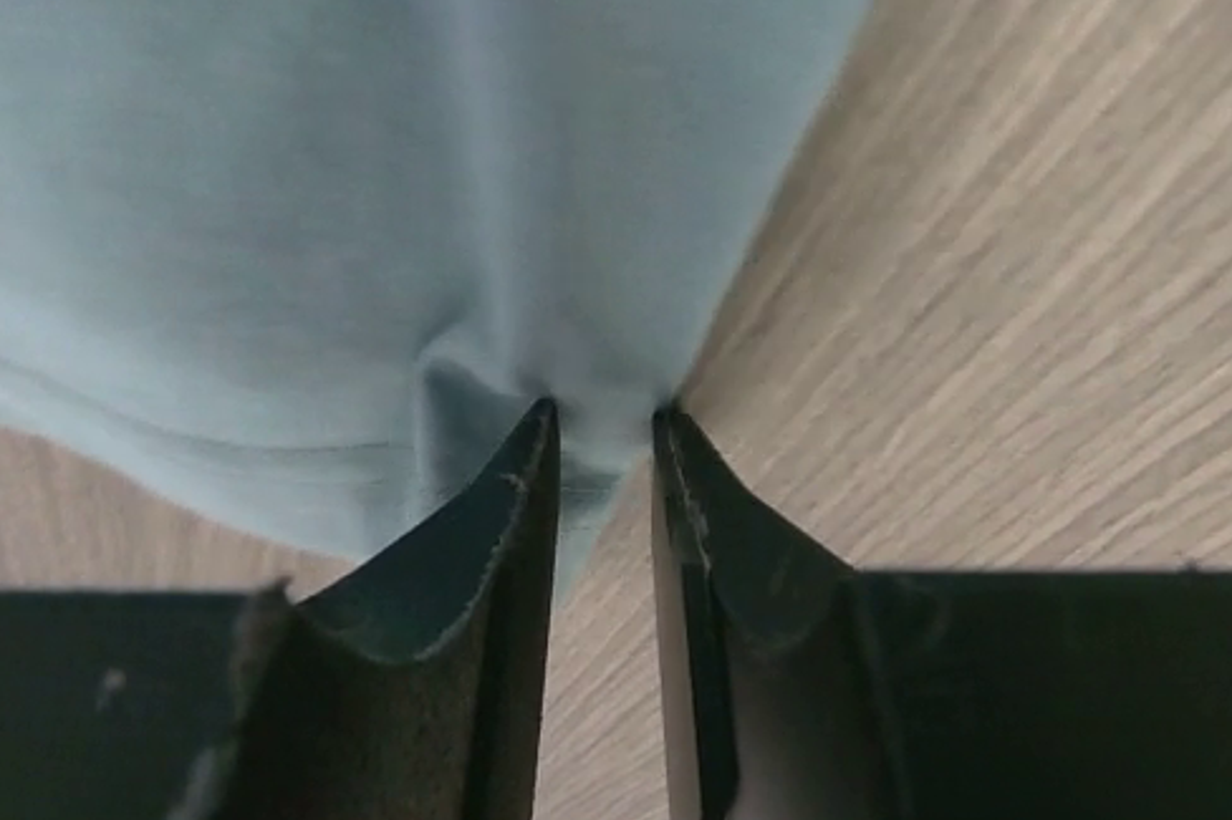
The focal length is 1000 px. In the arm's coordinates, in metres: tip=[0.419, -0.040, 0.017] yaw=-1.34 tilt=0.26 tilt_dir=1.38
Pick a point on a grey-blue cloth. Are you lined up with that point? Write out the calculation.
Grey-blue cloth: at (331, 66)
Where the gripper would land: (611, 419)
Gap right in the picture ≈ -0.030 m
Gap up in the picture ≈ 0.059 m
Picture right, in the arm's axes = (cos(yaw), sin(yaw)) = (cos(-1.34), sin(-1.34)) = (0.229, -0.973)
Picture up, in the arm's axes = (-sin(yaw), cos(yaw)) = (0.973, 0.229)
Move = gap right * picture right + gap up * picture up = -0.030 * (0.229, -0.973) + 0.059 * (0.973, 0.229) = (0.051, 0.043) m
Goal = tip + move = (0.419, -0.040) + (0.051, 0.043) = (0.470, 0.003) m
Length of the move = sqrt(0.051^2 + 0.043^2) = 0.067 m
Lined up (within 0.02 m)? 0.067 >= 0.02, so no
